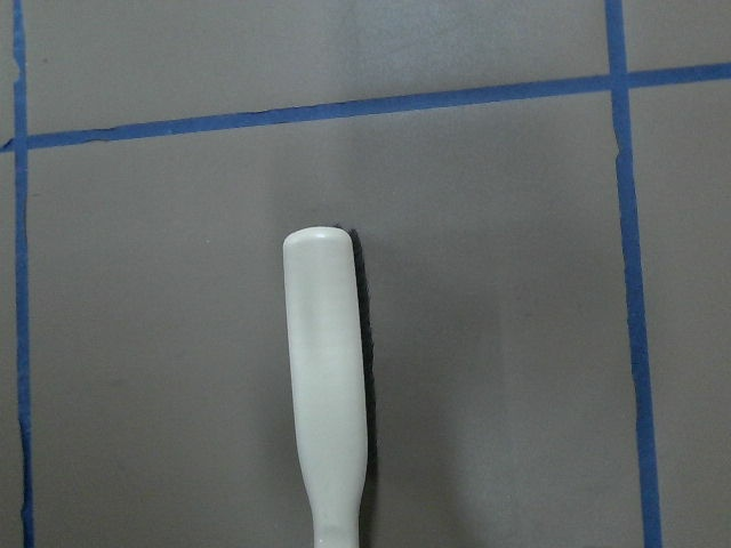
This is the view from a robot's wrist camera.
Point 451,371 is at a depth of 32.9 cm.
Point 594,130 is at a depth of 32.2 cm.
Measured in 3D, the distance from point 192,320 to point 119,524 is 14.7 cm.
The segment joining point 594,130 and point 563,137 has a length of 1.8 cm.
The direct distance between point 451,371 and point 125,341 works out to 22.0 cm.
